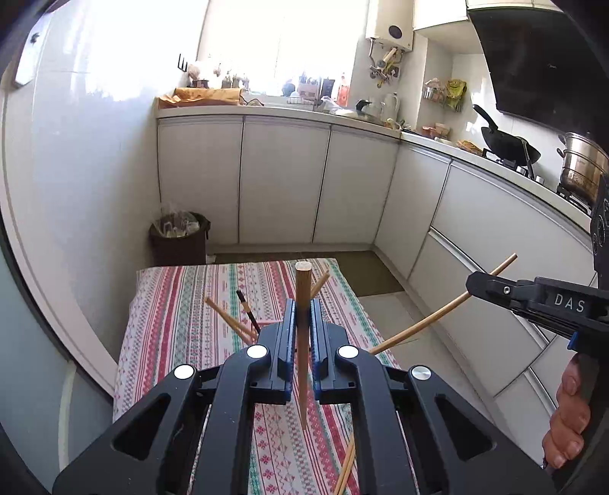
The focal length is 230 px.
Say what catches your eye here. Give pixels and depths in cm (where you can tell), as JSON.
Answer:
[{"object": "dark waste bin", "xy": [179, 242], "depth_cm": 81.8}, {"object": "striped tablecloth", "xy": [182, 327], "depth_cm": 45.4}, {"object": "wooden chopstick", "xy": [302, 343]}, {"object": "steel pot", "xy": [582, 168]}, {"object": "wok", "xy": [505, 145]}]

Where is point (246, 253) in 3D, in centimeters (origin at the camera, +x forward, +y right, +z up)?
(124.8, -31.4, -2.4)

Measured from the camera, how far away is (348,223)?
129.9 centimetres

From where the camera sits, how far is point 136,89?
0.500m

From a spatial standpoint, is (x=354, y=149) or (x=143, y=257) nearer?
(x=143, y=257)

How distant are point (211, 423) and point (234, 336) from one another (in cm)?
46.5

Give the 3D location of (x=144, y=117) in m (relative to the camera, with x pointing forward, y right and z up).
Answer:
(0.626, -0.607, 0.495)

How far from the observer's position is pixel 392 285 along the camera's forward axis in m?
1.214

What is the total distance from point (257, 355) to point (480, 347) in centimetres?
94.8

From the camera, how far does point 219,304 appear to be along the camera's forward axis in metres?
0.535

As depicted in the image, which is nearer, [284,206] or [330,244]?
[284,206]

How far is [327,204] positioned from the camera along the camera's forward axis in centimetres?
120.0

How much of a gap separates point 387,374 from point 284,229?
1167 millimetres

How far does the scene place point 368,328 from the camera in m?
0.543

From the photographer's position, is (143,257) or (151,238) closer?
(143,257)

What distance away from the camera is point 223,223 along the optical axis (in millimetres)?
1118

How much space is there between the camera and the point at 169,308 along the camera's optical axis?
487 millimetres

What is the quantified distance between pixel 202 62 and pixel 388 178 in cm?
139.9
